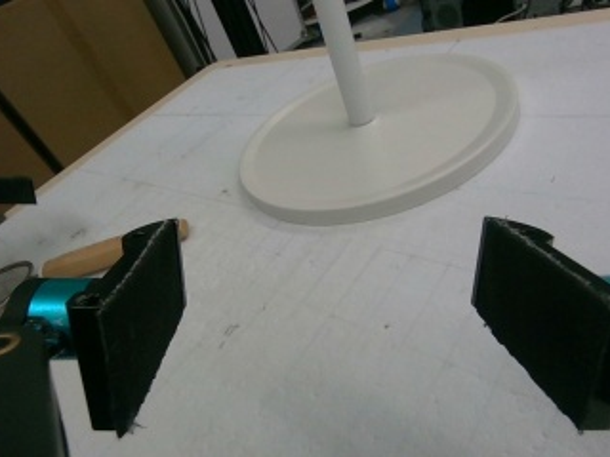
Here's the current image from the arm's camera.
What is the distance between the spot at pixel column 222, row 328 and the spot at pixel column 382, row 115, measured point to point (millimeters)? Just the number.
=> 195
Which of these two is further from the camera: the spot at pixel column 309, row 431, the spot at pixel column 273, row 84?
=> spot at pixel column 273, row 84
Compute the depth of the spot at pixel column 107, row 343 in camera coordinates. Answer in millimeters. Just the number.
=> 65
Work out how far the spot at pixel column 42, row 136 is from the camera's viewpoint. Answer in millimeters. Just the number.
=> 1667
